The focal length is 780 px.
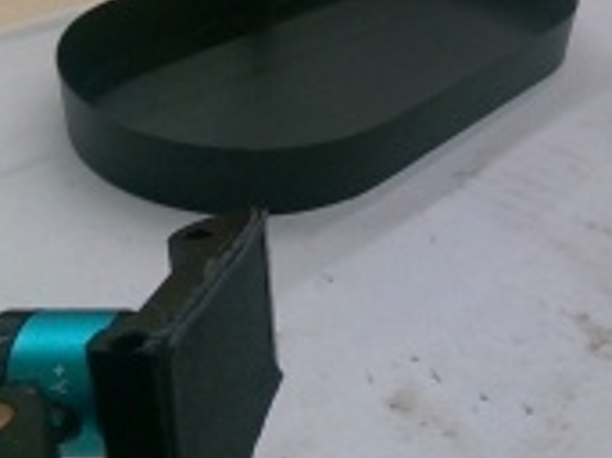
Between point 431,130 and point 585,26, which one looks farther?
point 585,26

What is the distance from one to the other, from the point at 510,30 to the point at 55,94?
0.250 meters

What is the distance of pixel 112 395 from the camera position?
7.7cm

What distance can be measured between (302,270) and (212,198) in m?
0.045

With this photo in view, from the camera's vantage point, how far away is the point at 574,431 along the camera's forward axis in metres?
0.220

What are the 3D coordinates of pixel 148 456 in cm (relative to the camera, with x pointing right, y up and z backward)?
(-1.5, -2.2, -7.7)

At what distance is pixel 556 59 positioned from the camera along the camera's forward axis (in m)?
0.403

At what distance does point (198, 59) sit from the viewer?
1.294 feet

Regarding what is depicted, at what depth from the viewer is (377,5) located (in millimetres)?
463

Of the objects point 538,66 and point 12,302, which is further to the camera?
point 538,66

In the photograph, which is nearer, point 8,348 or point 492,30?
point 8,348

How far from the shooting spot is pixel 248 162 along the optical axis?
28.3 centimetres

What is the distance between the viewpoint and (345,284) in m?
0.270

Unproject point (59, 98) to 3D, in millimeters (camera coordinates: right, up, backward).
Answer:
(-106, 57, -362)

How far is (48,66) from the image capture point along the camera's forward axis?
15.19 inches

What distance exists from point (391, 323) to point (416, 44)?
0.219 m

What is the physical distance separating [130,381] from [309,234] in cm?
21.7

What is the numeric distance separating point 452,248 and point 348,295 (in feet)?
0.158

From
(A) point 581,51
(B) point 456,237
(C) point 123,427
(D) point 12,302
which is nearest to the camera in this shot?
(C) point 123,427

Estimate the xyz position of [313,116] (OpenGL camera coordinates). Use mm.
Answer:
(5, 51, -359)

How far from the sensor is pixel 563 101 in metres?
0.385

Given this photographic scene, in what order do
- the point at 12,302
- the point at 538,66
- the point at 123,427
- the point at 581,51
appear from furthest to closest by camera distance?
1. the point at 581,51
2. the point at 538,66
3. the point at 12,302
4. the point at 123,427

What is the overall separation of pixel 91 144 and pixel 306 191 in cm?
8.2
